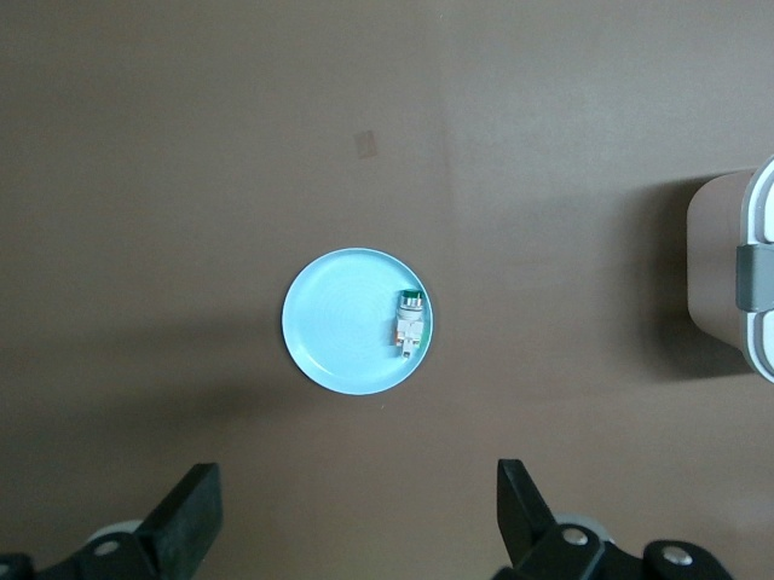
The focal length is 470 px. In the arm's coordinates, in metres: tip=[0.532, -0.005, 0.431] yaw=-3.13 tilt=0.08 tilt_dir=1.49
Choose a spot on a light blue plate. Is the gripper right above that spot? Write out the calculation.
Light blue plate: at (340, 308)
Where the gripper would land: (385, 288)
Error right in the picture ≈ -0.057 m
Error up in the picture ≈ -0.024 m
Picture right, in the arm's axes = (cos(yaw), sin(yaw)) = (cos(-3.13), sin(-3.13)) = (-1.000, -0.012)
Picture up, in the arm's axes = (-sin(yaw), cos(yaw)) = (0.012, -1.000)
Move = error right × picture right + error up × picture up = -0.057 × (-1.000, -0.012) + (-0.024) × (0.012, -1.000) = (0.057, 0.025) m
Goal = tip + move = (0.532, -0.005) + (0.057, 0.025) = (0.589, 0.020) m
Length of the move = √(0.057² + 0.025²) = 0.062 m
Lined up (within 0.02 m)? 0.062 ≥ 0.02, so no
